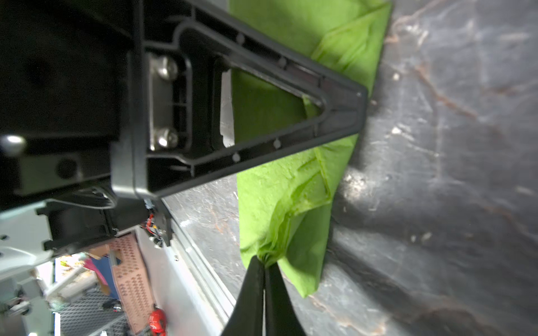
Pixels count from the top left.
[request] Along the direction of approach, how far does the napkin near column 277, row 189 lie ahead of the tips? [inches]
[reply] 1.2
